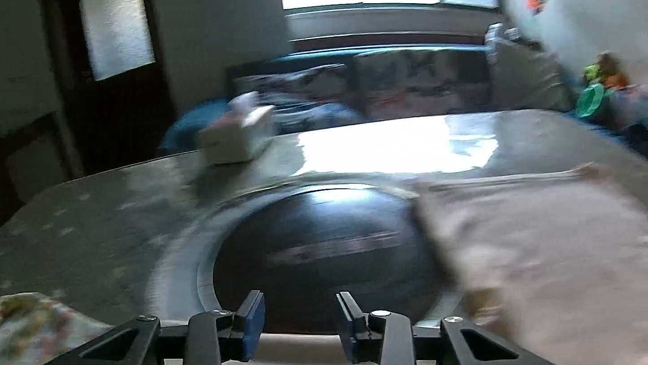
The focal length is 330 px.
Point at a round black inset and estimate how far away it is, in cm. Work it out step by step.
Position in the image: (306, 247)
Edge pixels: (213, 278), (430, 245)
Span in pixels = √((430 - 213)² + (278 - 245)²) = 219 px
True span ≈ 19.3 cm
Distance = focal length × true span / span in pixels = 330 × 19.3 / 219 = 29.1 cm
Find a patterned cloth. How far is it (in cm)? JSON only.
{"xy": [29, 321], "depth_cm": 22.9}
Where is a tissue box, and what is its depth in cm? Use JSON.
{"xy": [234, 138], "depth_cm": 47.5}
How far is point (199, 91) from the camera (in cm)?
191.1
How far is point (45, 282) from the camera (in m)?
0.295
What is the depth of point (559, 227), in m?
0.249
